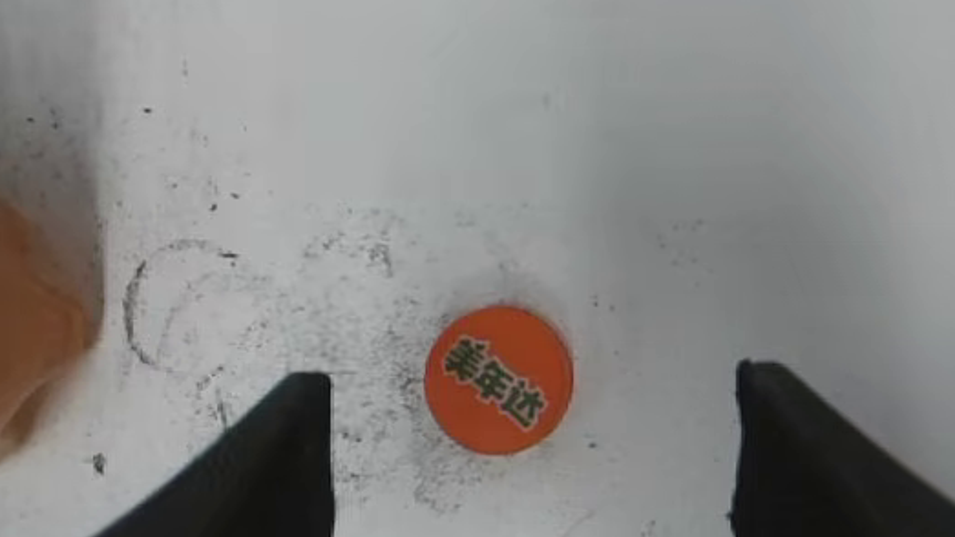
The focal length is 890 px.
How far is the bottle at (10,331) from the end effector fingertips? 4.3 inches
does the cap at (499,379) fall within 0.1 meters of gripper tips yes
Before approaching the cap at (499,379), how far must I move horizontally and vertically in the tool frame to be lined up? left by 0.2 inches, down by 0.8 inches
